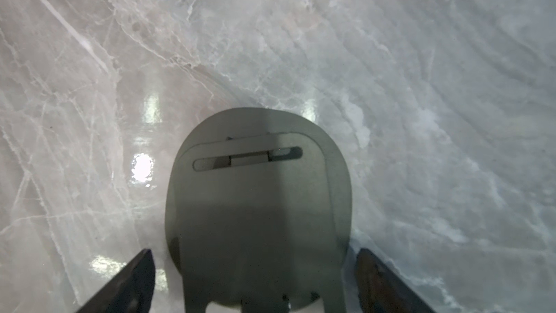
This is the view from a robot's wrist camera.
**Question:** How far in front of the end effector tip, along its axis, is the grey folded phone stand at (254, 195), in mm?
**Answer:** Still 7 mm.

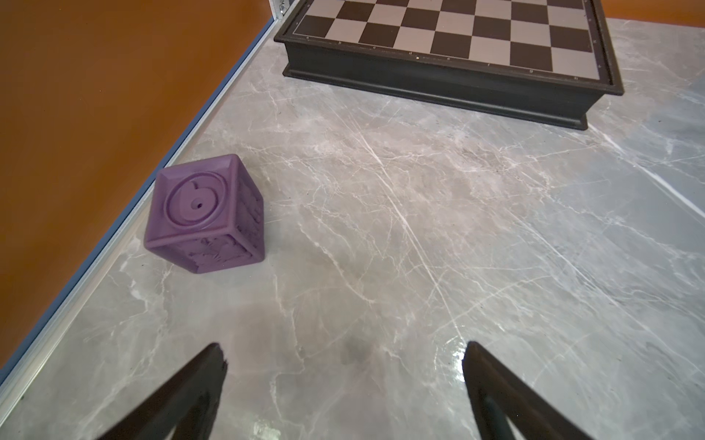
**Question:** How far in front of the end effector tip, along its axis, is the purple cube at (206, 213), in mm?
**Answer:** Still 74 mm.

